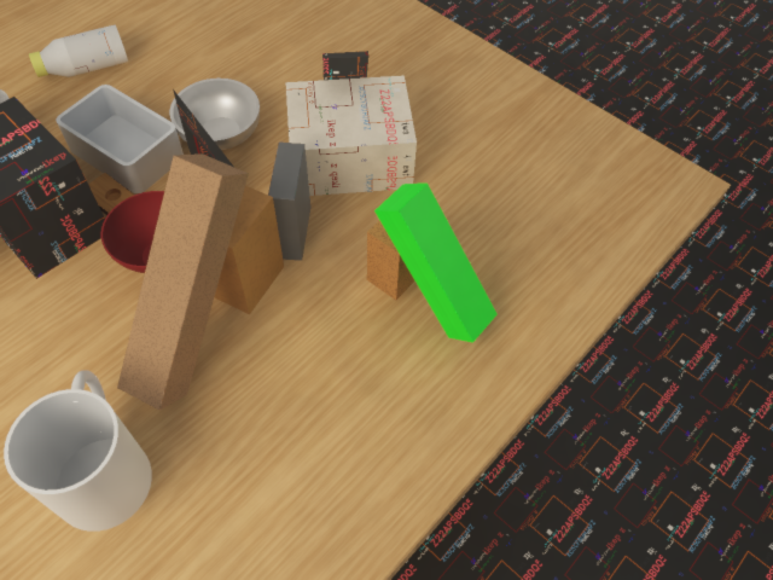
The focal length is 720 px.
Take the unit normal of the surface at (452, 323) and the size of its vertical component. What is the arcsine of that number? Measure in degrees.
0
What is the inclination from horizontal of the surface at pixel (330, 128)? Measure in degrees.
0
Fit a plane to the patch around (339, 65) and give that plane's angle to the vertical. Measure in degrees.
23
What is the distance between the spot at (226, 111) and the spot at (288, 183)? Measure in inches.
9.8
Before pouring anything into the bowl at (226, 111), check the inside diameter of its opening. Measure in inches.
3.9
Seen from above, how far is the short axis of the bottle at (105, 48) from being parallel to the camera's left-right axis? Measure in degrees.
63
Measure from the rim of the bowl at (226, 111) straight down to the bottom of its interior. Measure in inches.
1.5
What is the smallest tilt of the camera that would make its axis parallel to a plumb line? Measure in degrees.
33
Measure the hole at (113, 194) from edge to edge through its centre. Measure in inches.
0.7
